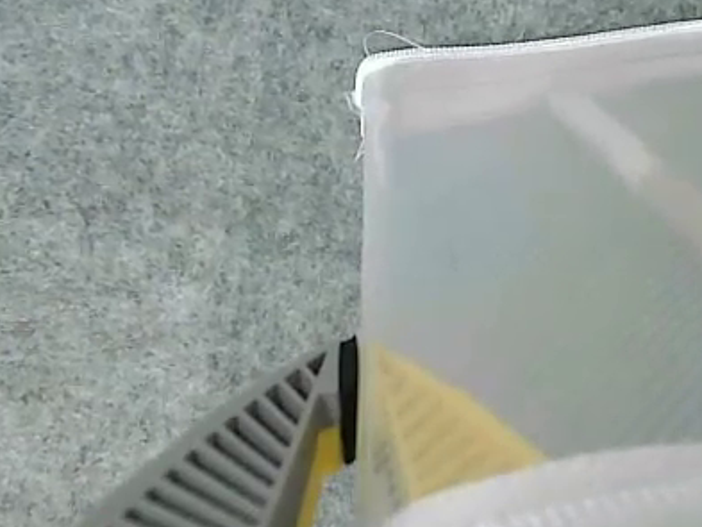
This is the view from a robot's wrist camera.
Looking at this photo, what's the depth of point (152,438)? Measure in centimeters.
27.4 cm
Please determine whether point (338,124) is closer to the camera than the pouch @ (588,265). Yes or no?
no
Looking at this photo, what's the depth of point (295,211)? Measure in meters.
0.260 m
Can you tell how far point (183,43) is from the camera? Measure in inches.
9.9 in
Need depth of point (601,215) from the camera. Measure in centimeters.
18.9 cm
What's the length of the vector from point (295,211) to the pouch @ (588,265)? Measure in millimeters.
109 mm
